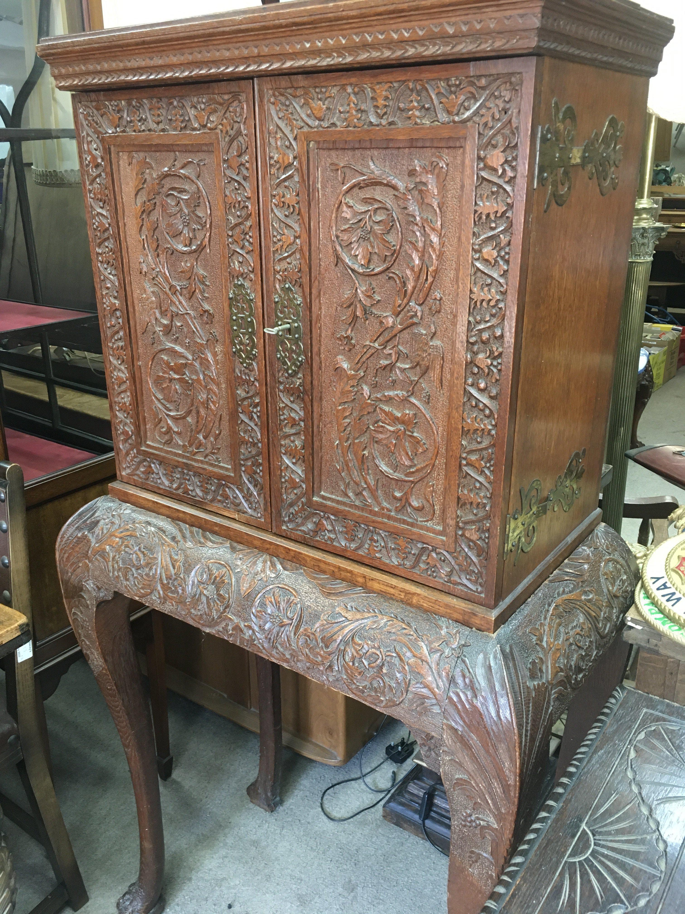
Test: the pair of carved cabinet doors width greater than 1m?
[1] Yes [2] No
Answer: [2] No
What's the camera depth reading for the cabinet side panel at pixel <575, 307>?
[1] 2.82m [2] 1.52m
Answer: [2] 1.52m
